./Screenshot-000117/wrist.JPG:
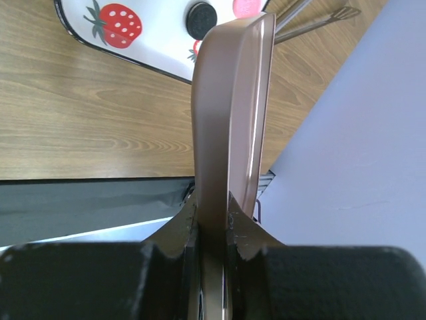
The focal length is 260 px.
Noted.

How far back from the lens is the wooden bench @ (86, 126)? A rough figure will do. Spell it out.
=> three hundred fifty-one millimetres
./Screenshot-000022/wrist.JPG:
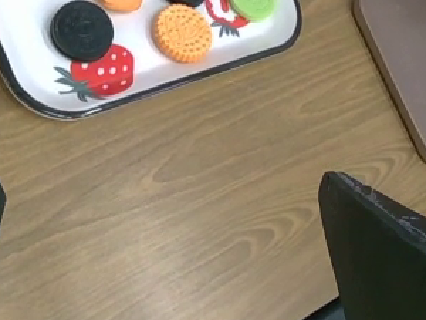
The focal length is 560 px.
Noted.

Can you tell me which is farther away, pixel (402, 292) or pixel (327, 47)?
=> pixel (327, 47)
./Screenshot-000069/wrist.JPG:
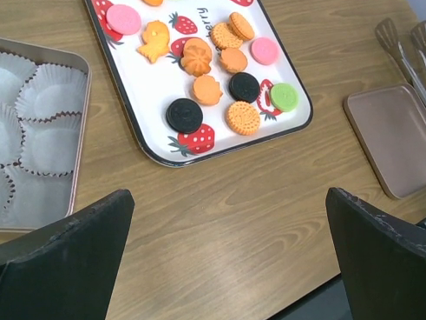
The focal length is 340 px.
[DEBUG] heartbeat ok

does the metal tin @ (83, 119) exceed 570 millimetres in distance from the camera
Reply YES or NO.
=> NO
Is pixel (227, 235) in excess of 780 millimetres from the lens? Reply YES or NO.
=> NO
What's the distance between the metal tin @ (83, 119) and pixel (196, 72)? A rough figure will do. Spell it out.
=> one hundred seventy-eight millimetres
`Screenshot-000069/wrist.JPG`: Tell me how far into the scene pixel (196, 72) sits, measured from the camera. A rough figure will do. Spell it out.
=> four hundred sixty millimetres
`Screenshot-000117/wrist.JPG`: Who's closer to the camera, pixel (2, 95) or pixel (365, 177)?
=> pixel (2, 95)
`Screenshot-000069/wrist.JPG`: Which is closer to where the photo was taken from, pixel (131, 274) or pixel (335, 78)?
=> pixel (131, 274)
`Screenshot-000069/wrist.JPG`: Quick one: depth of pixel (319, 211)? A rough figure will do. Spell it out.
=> four hundred sixty-four millimetres
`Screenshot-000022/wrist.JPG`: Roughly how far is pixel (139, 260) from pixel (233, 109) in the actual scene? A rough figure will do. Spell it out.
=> one hundred forty-six millimetres
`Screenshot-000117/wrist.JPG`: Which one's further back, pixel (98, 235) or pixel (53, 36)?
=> pixel (98, 235)
